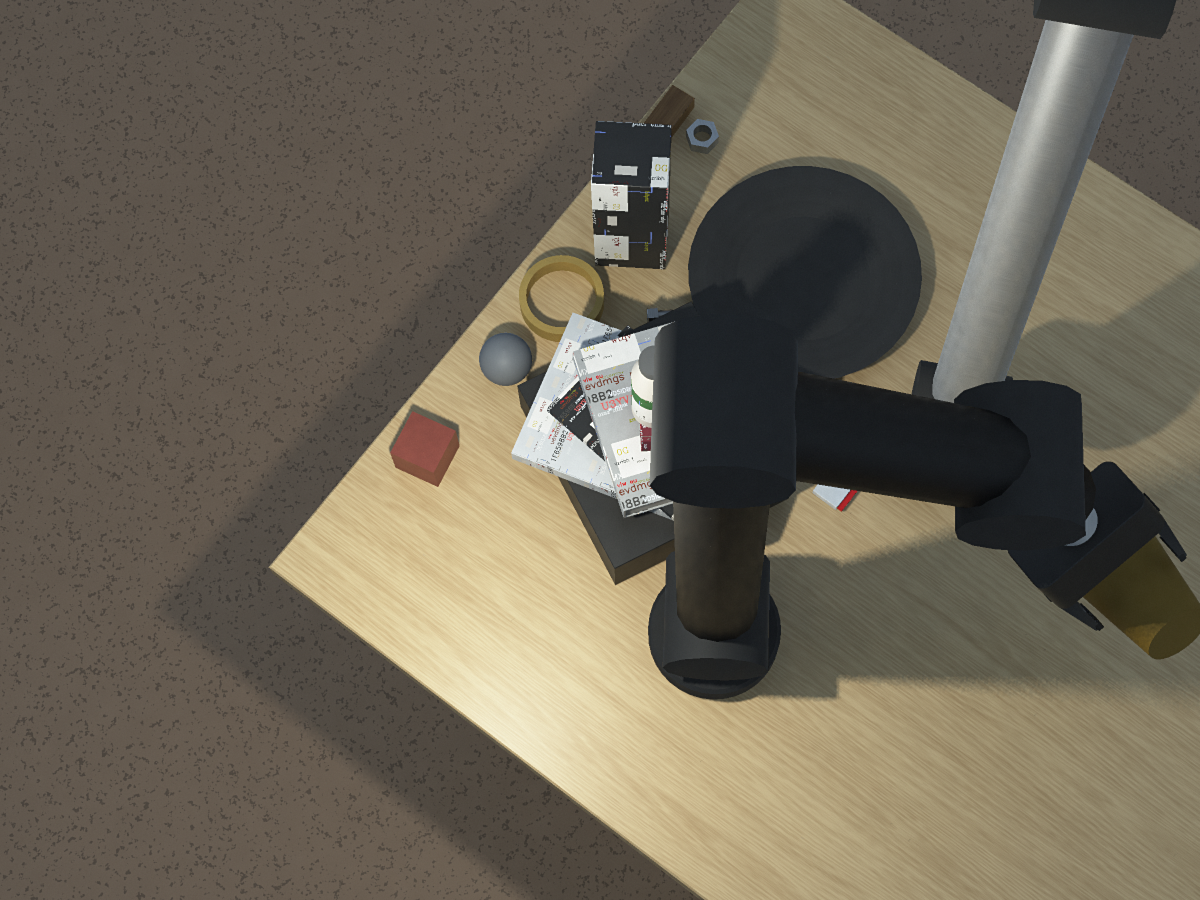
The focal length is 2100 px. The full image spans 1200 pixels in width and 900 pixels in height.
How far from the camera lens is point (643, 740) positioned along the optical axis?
2138 mm

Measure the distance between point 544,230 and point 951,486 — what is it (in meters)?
1.657

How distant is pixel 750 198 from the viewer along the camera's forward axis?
230.6 cm

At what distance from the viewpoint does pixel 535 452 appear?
2.143 metres

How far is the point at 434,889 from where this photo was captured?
113.42 inches

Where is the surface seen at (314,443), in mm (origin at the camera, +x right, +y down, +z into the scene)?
(-420, -10, 3084)

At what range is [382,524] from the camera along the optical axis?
2214 millimetres

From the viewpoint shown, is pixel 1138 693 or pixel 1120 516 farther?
pixel 1138 693

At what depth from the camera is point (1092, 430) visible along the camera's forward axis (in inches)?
87.86

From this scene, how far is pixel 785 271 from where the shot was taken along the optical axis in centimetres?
229.0

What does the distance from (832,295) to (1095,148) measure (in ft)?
3.596

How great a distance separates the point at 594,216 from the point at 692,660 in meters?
0.479

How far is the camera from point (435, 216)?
10.478 ft

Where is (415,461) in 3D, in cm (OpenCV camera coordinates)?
(-19.2, 1.2, 218.1)

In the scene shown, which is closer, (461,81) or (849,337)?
(849,337)

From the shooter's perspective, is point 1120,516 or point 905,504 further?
point 905,504

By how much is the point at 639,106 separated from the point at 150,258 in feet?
2.569
